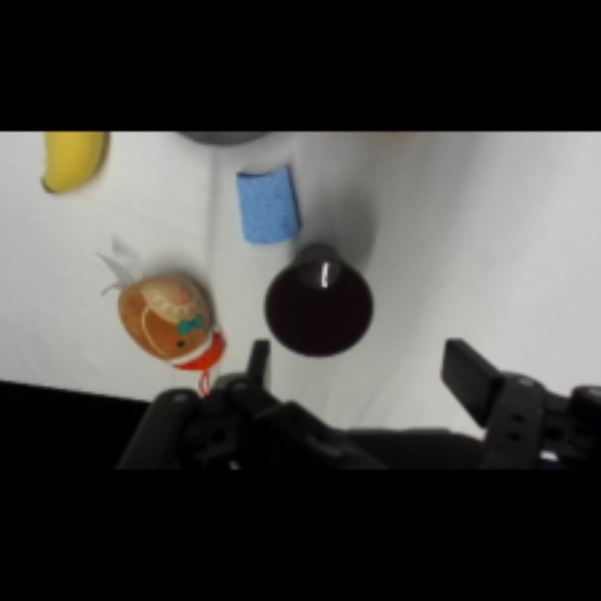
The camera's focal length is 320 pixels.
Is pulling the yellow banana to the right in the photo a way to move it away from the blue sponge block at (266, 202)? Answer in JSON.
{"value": "no"}
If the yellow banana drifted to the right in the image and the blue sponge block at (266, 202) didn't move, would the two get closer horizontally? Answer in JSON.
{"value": "yes"}
